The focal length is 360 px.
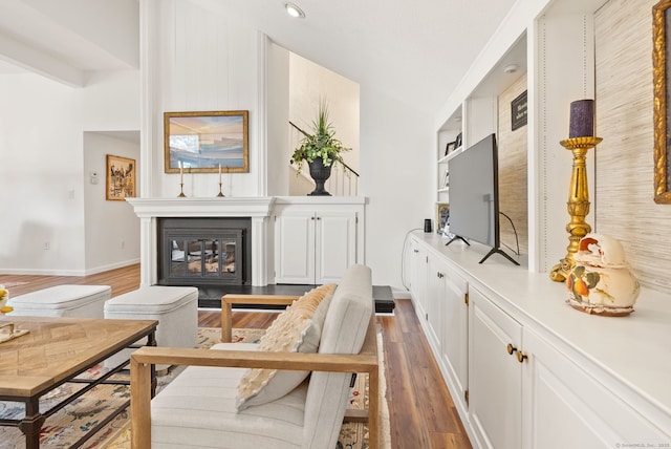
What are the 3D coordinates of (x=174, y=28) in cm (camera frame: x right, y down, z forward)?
(-192, -233, 431)

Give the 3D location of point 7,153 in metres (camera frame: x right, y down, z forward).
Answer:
(-5.20, -1.12, 5.75)

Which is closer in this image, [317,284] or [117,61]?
[317,284]

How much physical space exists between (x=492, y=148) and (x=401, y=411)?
55.9 inches

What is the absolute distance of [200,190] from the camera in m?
4.42

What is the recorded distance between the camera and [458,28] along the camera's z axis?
6.82ft

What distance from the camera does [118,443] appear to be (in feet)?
5.25

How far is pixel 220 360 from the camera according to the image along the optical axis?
113 cm

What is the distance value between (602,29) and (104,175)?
21.9 ft

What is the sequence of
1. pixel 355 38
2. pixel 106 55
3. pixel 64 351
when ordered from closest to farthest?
pixel 64 351 < pixel 355 38 < pixel 106 55

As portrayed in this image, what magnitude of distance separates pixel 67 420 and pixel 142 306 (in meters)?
0.67

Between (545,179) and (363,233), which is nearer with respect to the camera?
(545,179)

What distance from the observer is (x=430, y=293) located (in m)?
2.66

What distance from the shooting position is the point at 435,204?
398 centimetres

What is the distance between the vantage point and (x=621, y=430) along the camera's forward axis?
66cm

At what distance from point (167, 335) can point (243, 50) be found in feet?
11.1

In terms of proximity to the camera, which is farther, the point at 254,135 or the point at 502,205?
the point at 254,135

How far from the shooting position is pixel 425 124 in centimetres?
412

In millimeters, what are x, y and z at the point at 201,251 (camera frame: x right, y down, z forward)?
(-1584, 317, 4293)

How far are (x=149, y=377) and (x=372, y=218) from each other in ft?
10.7

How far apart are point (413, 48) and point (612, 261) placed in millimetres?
2192

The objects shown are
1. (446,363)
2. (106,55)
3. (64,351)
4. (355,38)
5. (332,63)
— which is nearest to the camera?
(64,351)

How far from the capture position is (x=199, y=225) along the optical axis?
14.1 ft
